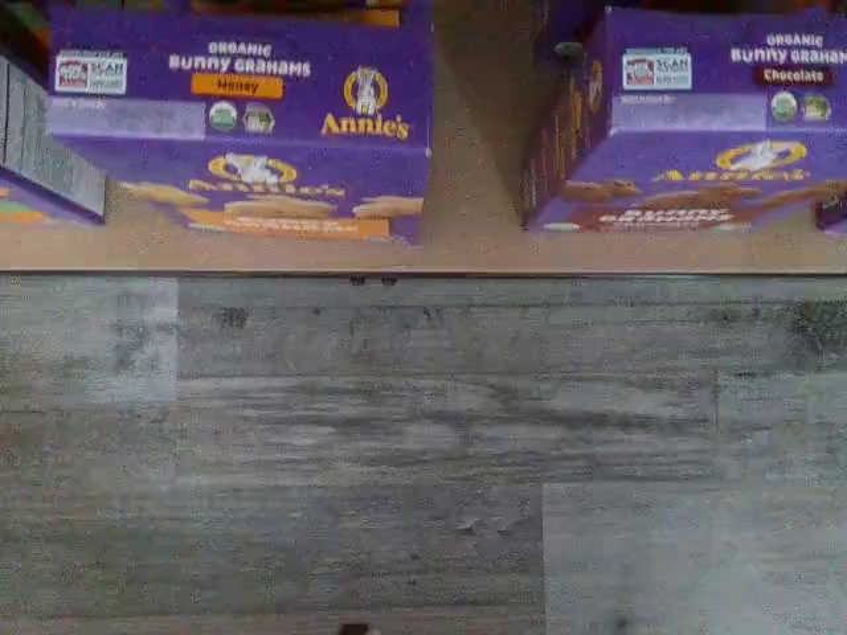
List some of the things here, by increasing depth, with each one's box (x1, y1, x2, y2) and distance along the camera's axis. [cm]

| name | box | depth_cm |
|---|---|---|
| purple cracker box | [49, 0, 433, 243] | 28.7 |
| purple cracker box | [523, 9, 847, 232] | 29.2 |
| purple cracker box | [0, 7, 106, 224] | 39.3 |

